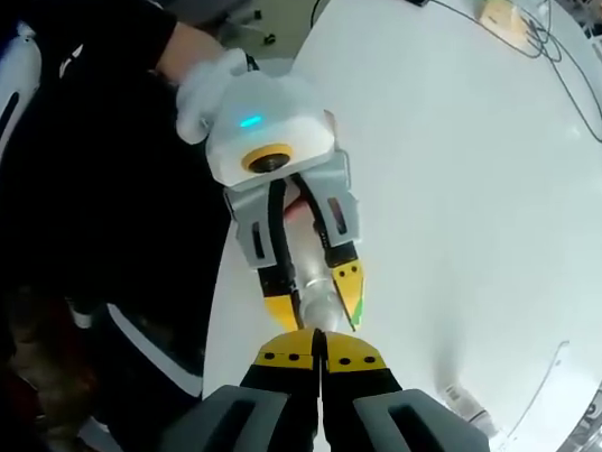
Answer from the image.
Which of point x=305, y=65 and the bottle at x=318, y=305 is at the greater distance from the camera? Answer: point x=305, y=65
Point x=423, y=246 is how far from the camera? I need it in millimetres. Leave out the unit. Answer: 226
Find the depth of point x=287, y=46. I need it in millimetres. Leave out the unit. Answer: 1040
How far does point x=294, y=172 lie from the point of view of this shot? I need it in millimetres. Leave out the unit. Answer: 160
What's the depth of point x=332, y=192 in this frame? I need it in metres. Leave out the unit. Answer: 0.163
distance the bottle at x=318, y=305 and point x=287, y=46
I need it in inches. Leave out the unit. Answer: 53.6
